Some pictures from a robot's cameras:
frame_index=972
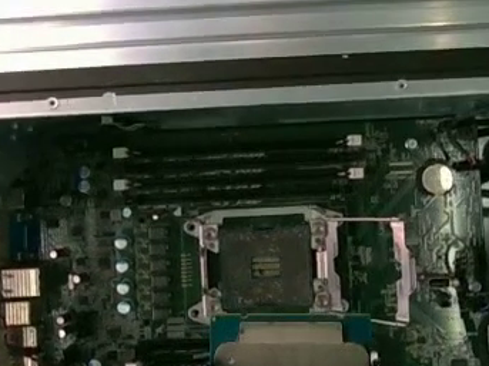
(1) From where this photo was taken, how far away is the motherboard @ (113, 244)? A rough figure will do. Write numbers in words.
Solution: Thirty-seven centimetres
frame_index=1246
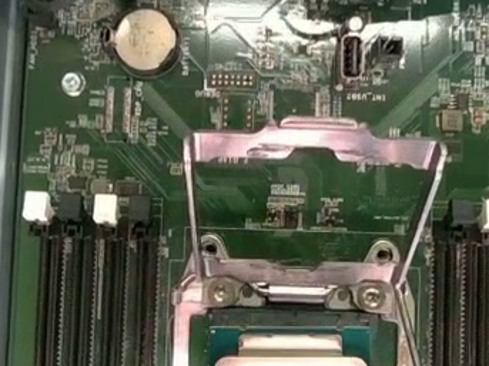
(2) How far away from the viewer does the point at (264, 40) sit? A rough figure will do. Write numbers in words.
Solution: Eighteen centimetres
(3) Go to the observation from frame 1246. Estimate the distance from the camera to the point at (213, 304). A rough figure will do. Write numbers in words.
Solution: Seventeen centimetres
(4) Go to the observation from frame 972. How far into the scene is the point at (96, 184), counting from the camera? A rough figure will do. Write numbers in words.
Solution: Thirty-seven centimetres
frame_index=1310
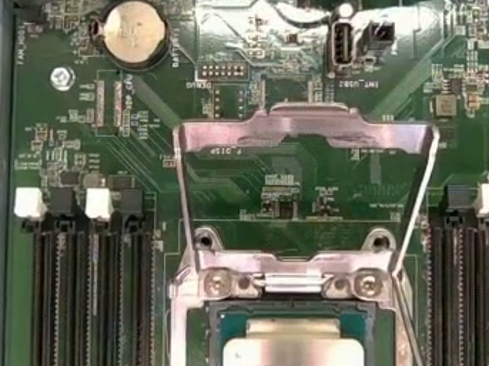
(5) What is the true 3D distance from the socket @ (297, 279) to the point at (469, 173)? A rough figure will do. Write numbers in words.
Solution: Seven centimetres
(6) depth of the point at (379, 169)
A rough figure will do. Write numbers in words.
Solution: Eighteen centimetres
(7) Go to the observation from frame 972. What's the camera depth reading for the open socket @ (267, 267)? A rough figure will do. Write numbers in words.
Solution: Thirty-seven centimetres
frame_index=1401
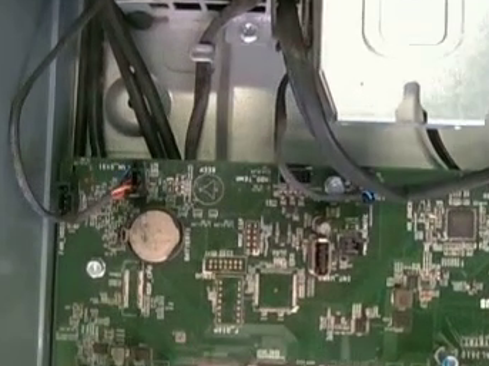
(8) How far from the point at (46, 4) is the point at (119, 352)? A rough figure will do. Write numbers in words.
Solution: Fourteen centimetres
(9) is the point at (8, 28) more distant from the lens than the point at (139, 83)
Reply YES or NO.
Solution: NO
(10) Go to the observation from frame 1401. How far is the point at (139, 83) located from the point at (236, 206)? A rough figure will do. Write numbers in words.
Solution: Seven centimetres
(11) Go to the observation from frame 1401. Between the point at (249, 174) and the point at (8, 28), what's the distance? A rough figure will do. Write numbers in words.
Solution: Ten centimetres
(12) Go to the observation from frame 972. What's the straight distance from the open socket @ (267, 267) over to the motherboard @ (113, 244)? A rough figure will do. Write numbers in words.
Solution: Ten centimetres
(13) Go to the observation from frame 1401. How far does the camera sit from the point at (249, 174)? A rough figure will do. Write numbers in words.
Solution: Twenty-three centimetres
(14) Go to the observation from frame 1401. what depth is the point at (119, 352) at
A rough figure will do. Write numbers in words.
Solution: Twenty-three centimetres
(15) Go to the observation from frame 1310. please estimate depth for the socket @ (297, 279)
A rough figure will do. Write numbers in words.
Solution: Seventeen centimetres
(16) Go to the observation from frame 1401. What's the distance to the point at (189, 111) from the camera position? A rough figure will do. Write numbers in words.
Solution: Twenty-four centimetres
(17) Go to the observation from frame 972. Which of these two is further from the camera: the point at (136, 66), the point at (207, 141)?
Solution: The point at (207, 141)
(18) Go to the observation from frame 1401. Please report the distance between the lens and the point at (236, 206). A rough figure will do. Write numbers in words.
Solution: Twenty-three centimetres
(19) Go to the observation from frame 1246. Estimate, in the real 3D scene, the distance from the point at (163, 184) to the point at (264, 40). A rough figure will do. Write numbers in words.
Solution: Six centimetres
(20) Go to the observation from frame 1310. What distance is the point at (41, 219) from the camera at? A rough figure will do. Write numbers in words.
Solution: Seventeen centimetres
